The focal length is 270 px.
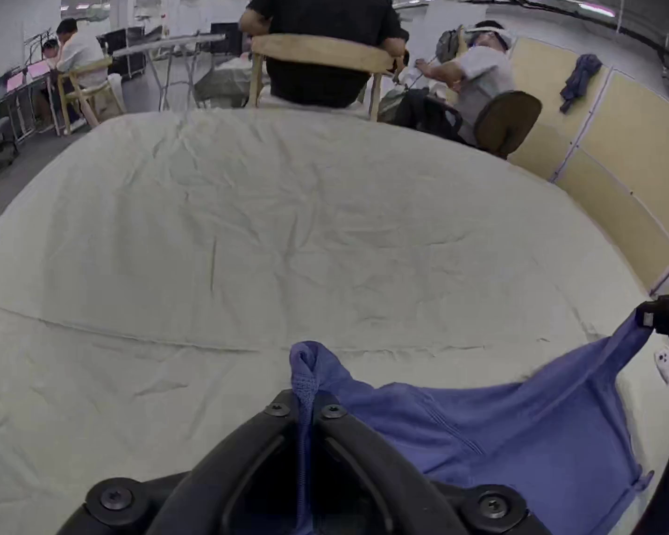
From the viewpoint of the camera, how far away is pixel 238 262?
273mm

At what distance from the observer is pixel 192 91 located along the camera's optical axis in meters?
1.185

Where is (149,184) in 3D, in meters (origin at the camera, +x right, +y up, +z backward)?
(-0.284, 0.133, -0.335)

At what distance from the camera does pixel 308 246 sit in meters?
0.311

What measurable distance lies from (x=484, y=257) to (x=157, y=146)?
0.639 m

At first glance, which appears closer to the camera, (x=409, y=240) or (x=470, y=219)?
(x=409, y=240)

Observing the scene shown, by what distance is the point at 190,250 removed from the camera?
27.0 cm

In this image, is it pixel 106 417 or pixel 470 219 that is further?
pixel 470 219

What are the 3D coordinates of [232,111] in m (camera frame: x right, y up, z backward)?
(-0.270, 0.433, -0.617)

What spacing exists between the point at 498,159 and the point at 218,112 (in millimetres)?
979

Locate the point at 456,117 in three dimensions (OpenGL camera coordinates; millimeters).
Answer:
(625, 750, -1119)

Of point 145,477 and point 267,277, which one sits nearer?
point 145,477

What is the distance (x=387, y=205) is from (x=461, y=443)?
33.7 cm

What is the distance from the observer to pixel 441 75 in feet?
3.612

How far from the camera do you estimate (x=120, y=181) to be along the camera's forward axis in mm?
329

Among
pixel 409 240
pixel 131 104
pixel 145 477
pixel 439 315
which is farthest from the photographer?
pixel 131 104

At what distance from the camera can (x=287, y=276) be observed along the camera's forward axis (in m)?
0.275

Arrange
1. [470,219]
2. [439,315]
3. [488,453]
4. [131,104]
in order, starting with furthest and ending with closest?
[131,104], [470,219], [439,315], [488,453]

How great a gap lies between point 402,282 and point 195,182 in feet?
1.076

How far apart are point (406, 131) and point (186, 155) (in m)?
0.636

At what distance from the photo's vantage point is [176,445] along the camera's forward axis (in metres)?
0.145

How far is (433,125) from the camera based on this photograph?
128.1 cm

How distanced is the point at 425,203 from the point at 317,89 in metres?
0.766
